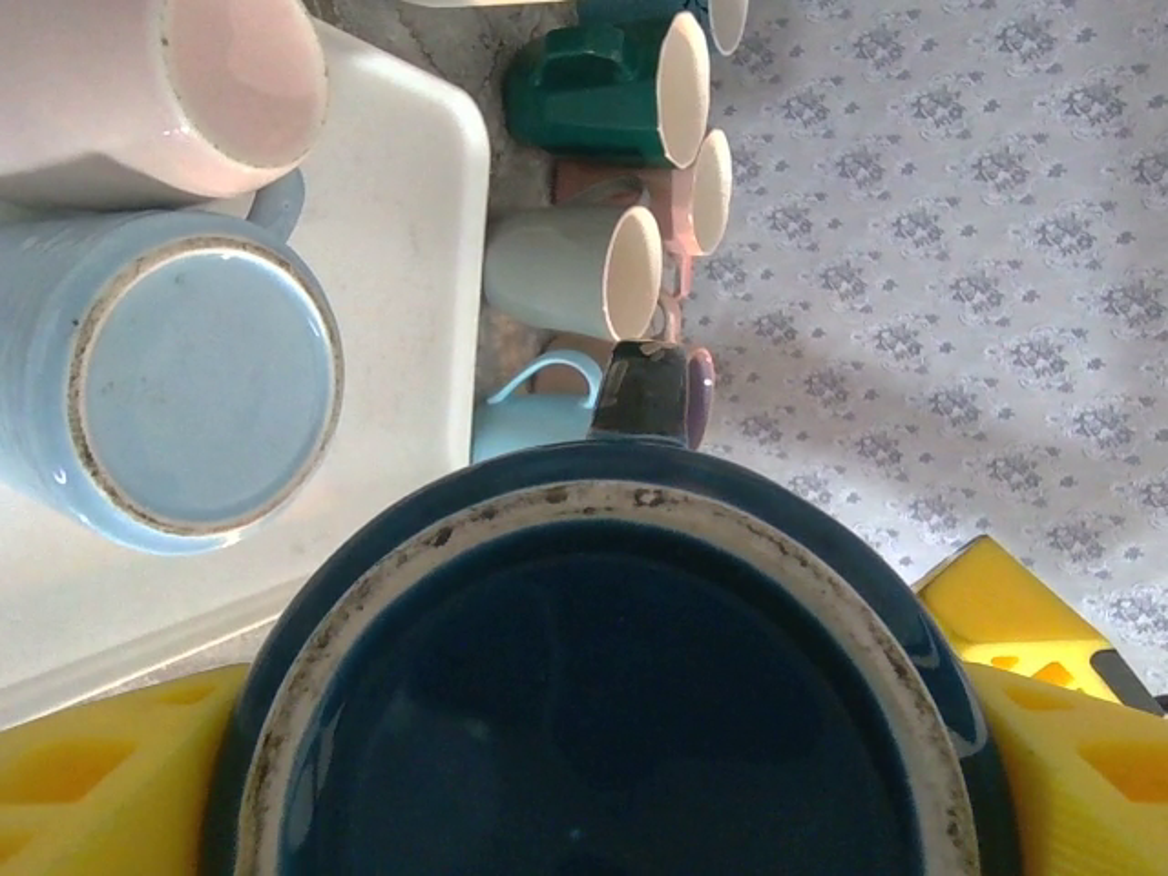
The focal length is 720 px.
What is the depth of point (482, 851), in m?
0.07
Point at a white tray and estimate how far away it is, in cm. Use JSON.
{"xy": [95, 612], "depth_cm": 27.6}
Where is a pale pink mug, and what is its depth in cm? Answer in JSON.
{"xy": [139, 101], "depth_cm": 16.7}
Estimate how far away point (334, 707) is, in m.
0.07
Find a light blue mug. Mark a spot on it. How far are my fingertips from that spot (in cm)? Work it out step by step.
Where the fingertips would meet: at (603, 708), depth ≈ 9.3 cm
Light blue mug: at (172, 369), depth ≈ 20.0 cm
Forward = object depth − fingertip depth = 20.0 − 9.3 = 10.7 cm
Right of the fingertips ≈ -12.0 cm
Down from the fingertips ≈ -5.5 cm
Total distance = √(forward² + right² + down²) = √(10.7² + (-12.0)² + (-5.5)²) = 17.0 cm
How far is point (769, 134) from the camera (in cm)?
77.6
